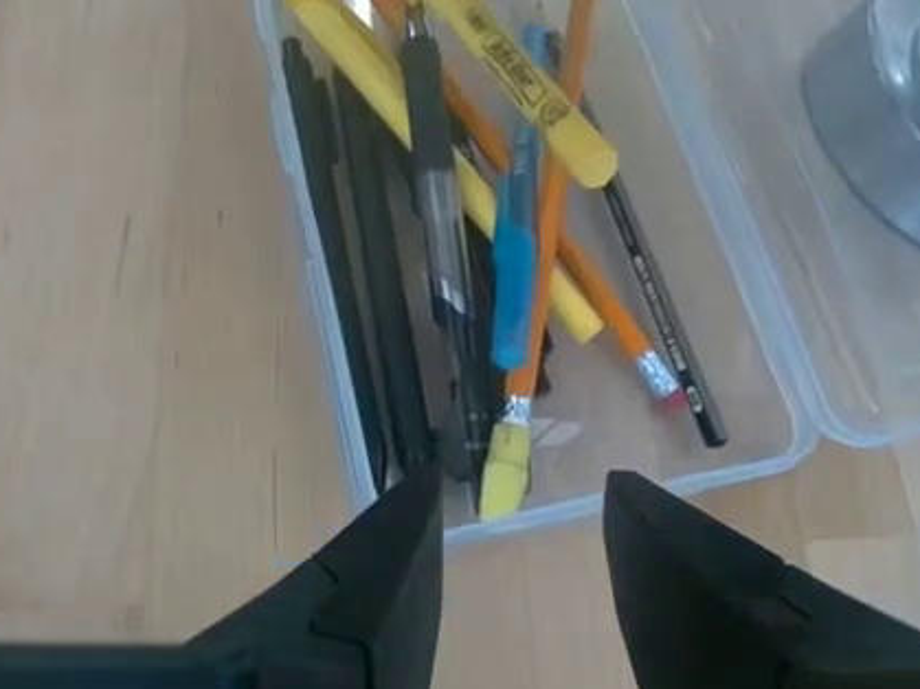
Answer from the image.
### If this photo were flipped horizontally, left to right, would the yellow pen near column 345, row 40 be on the left or right side of the blue pen near column 517, row 251?
Right.

### Would packing the yellow pen near column 345, row 40 away shrink the tally of items right of the gripper in the camera's view?
No.

